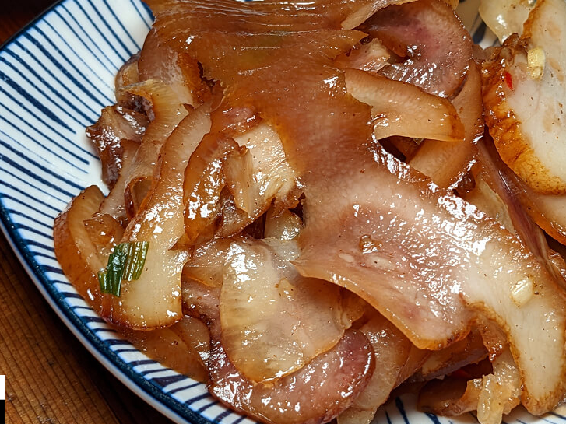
How far does the green scallion slice located at (114,270) lie from the point of view of this shot (cm)? Format: JSON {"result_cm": 24.5}
Find the distance between the sliced meat piece located at (552,106) and the camera. (in cm) Format: JSON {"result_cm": 26.6}
For this image, determine the depth of the point at (320,268). (in cm) Format: JSON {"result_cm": 23.3}
how far is the green scallion slice located at (114,270) from the point at (320,268) in real life
(in cm) Format: JSON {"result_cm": 4.6}
Please report the distance between the lens and the sliced pork ear located at (389,212). (in cm) Format: JSON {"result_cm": 24.0}
Camera distance of the chopped green onion located at (123,266) (cm)? Format: JSON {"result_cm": 24.5}
distance from camera to the point at (342,166) (cm)? Format: JSON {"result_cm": 24.2}
